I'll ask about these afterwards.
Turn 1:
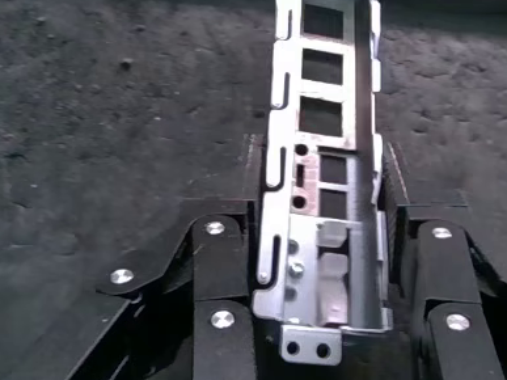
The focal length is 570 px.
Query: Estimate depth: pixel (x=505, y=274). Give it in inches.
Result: 3.9 inches
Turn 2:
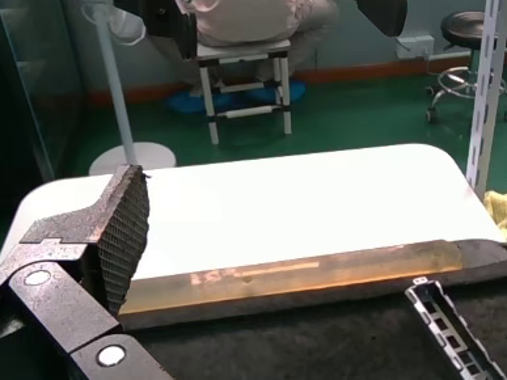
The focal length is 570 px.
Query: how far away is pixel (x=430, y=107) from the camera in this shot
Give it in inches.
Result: 95.5 inches
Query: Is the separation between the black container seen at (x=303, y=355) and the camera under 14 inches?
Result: no
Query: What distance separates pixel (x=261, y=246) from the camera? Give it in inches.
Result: 25.4 inches
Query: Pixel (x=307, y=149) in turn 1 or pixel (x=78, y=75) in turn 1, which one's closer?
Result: pixel (x=307, y=149) in turn 1
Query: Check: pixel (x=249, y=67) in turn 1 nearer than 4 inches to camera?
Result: no
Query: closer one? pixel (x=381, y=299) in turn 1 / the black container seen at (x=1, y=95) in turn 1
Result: pixel (x=381, y=299) in turn 1
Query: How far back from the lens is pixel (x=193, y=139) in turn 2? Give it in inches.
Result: 94.9 inches
